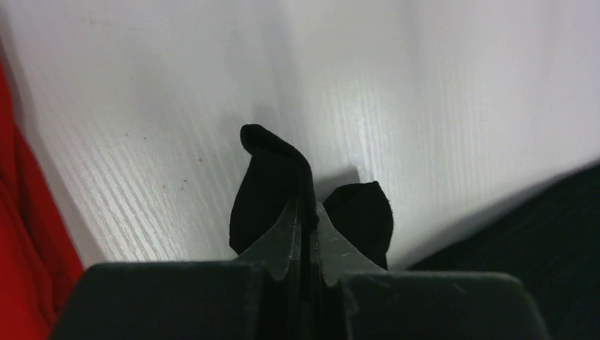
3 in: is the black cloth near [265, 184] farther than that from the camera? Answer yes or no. yes
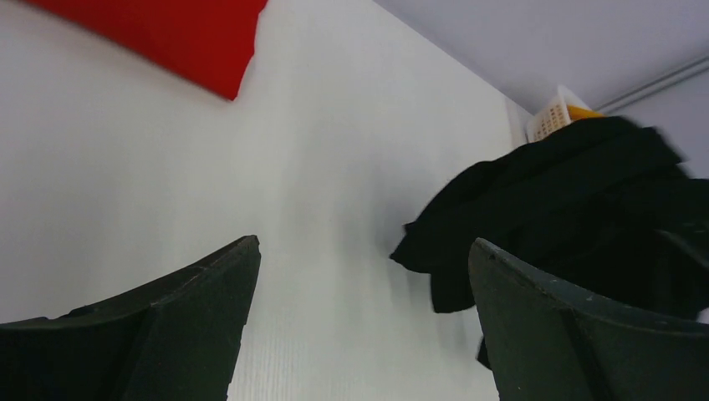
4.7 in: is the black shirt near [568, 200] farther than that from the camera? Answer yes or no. yes
